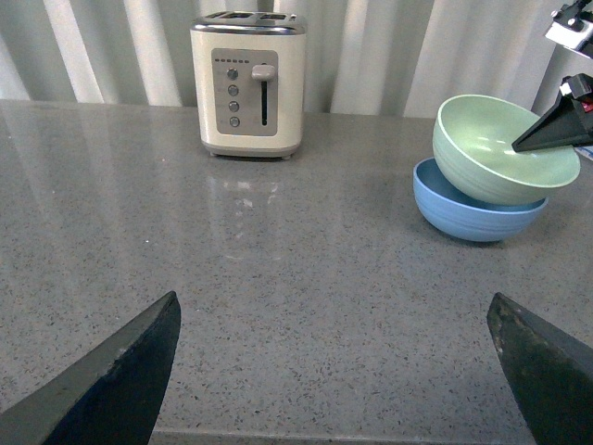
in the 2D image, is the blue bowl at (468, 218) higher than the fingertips yes
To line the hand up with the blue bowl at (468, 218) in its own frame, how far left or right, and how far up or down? 155 mm to the right and 98 mm down
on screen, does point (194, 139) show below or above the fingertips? above
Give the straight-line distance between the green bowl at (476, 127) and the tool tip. roughly 407 mm
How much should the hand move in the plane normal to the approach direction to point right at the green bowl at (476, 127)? 202 mm to the right and 43 mm down
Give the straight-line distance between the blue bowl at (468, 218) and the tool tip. roughly 294 mm
